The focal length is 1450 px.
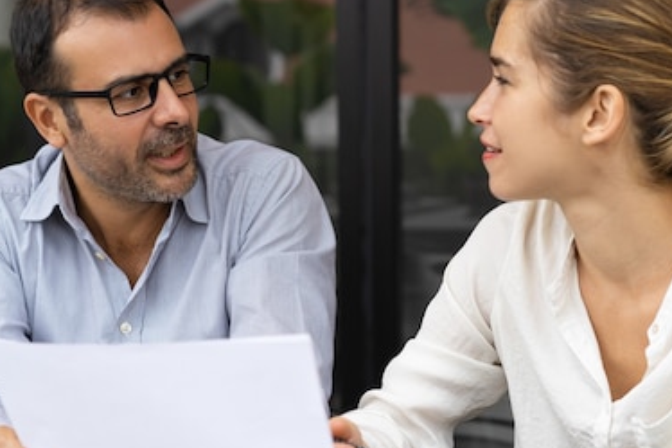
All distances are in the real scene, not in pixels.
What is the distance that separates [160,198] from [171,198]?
2 cm

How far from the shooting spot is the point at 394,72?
3351 millimetres

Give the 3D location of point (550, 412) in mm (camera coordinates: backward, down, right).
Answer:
(-2080, 272, 310)

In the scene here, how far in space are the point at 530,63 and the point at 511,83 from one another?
0.04 m

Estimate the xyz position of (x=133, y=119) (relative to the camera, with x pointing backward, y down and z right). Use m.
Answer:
(-2.40, -0.17, -0.34)

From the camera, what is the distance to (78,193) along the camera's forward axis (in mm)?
2549

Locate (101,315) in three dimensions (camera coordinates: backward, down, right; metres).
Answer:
(-2.45, 0.16, -0.40)

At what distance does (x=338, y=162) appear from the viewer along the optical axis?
341cm

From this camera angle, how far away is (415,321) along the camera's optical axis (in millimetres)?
4578

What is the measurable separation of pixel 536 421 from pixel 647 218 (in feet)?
1.15

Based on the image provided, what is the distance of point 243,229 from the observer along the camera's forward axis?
2459 millimetres

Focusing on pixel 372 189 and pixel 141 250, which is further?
pixel 372 189

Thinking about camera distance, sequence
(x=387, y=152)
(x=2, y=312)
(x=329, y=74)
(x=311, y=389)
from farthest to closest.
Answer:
(x=329, y=74), (x=387, y=152), (x=2, y=312), (x=311, y=389)

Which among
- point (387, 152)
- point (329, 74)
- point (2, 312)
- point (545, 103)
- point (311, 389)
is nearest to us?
point (311, 389)

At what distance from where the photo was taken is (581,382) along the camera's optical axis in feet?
6.58

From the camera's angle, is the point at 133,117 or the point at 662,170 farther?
the point at 133,117

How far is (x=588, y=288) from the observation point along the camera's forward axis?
6.76 feet

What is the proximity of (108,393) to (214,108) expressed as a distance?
11.5 ft

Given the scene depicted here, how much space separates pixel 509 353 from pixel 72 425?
0.76 m

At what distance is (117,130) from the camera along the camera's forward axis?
7.90ft

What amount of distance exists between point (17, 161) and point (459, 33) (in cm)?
156

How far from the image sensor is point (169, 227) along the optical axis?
2452mm

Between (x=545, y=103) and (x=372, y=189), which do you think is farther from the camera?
(x=372, y=189)
